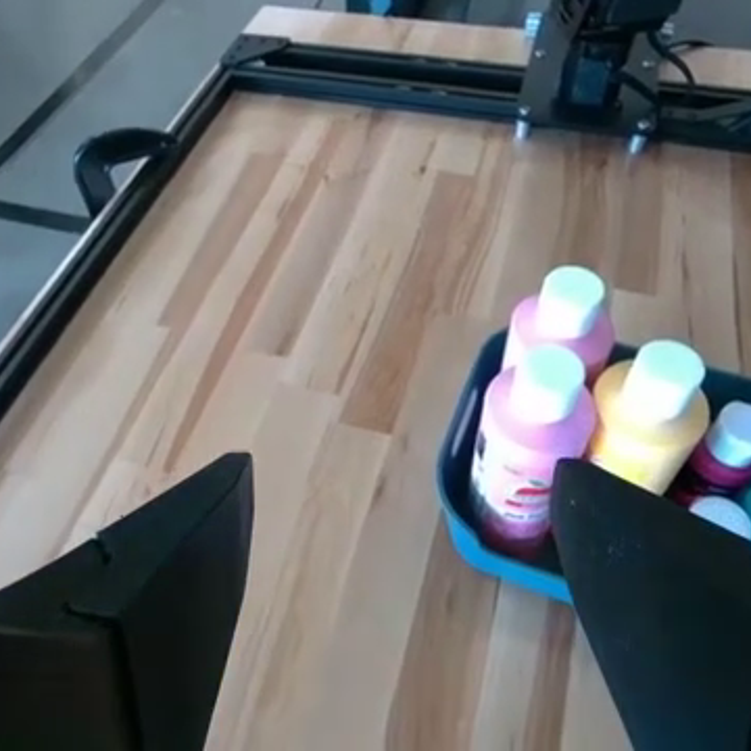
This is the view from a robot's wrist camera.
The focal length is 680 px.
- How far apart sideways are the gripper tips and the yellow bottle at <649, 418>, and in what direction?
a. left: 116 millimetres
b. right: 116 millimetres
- b. right: 116 millimetres
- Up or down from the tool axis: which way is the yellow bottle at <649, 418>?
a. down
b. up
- a. down
